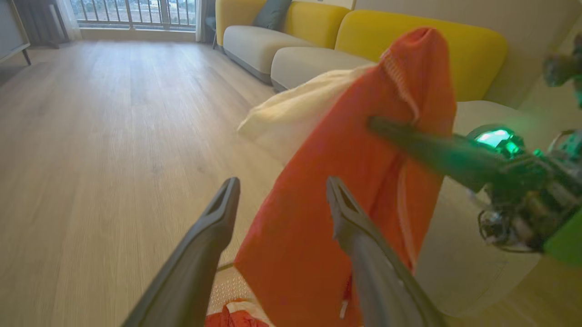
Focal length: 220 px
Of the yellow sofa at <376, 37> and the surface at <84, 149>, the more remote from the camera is the yellow sofa at <376, 37>.
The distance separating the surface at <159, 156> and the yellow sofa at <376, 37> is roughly 68.3 in.
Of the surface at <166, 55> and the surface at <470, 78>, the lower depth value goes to the surface at <470, 78>.
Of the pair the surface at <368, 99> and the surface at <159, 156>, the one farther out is the surface at <159, 156>.
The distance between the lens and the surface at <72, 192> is 29.3 in.
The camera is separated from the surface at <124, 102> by 54.9 in.
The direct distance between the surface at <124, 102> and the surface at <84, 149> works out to 22.3 in.
